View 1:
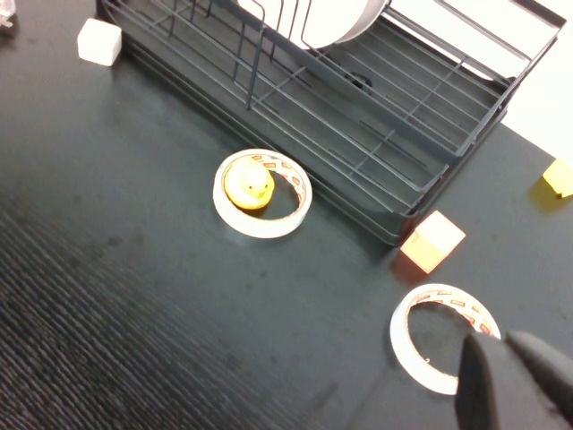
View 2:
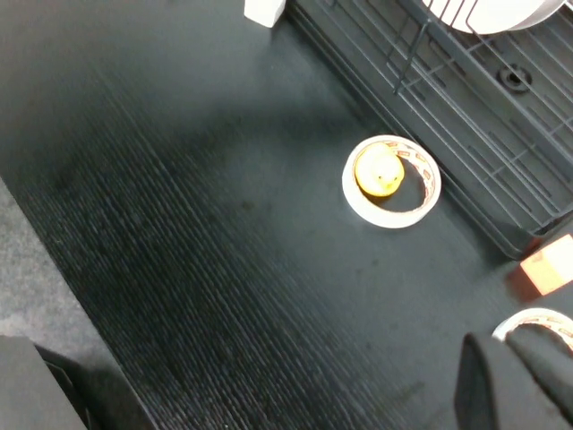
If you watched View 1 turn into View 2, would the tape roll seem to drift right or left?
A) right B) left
A
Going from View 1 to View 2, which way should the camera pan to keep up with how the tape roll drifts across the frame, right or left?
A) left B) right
B
